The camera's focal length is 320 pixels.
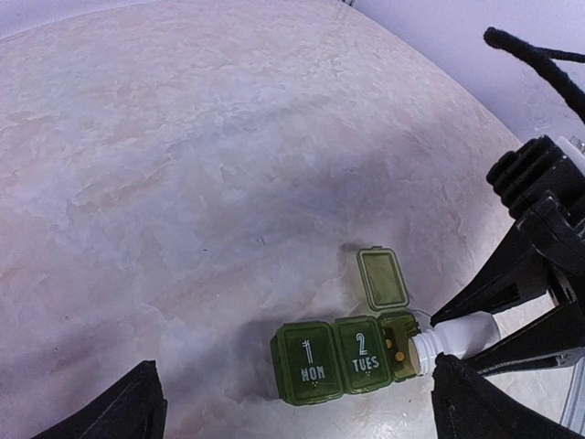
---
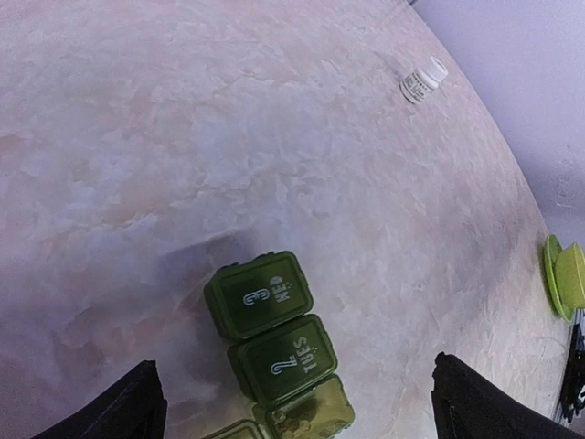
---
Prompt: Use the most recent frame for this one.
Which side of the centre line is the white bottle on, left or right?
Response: Right

